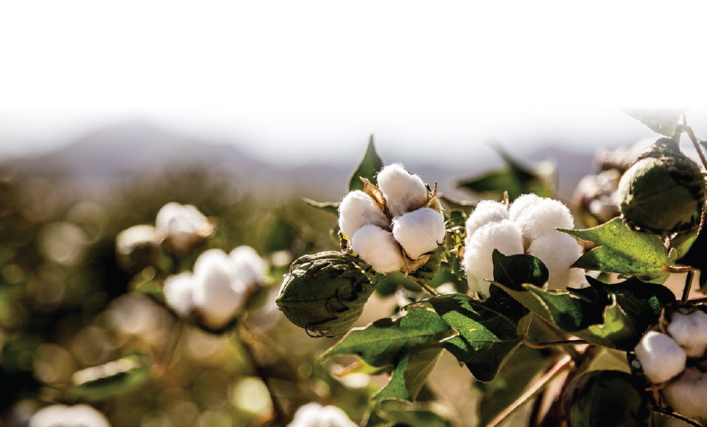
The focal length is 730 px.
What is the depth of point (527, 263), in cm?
29.0
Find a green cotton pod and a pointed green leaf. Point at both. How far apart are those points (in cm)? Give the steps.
Green cotton pod: pixel (326, 293), depth ~ 30.5 cm
Pointed green leaf: pixel (391, 337), depth ~ 33.6 cm
Gap across the image ~ 3.7 cm
Depth gap = 33.6 - 30.5 = 3.1 cm
Distance = sqrt(gap across the image**2 + depth gap**2) = sqrt(3.7**2 + 3.1**2) = 4.8 cm
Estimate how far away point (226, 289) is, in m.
0.477
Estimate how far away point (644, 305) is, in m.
0.275
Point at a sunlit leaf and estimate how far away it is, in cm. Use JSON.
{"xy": [477, 333], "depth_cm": 29.8}
